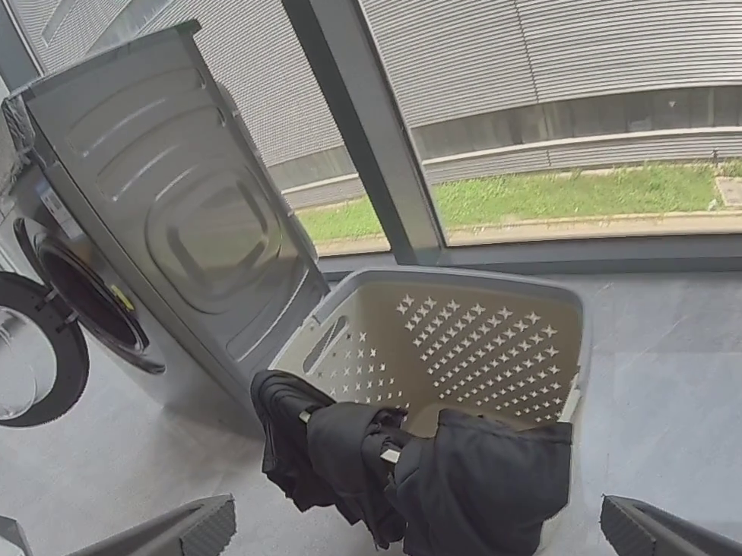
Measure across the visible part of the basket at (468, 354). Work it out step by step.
Physical span ≈ 40.0 cm
Edges: (291, 340), (579, 364)
Apparent span = √((579 − 291)² + (364 − 340)²) = 289 px
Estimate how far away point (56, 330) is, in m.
0.78
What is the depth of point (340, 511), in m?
0.52
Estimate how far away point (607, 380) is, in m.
0.70
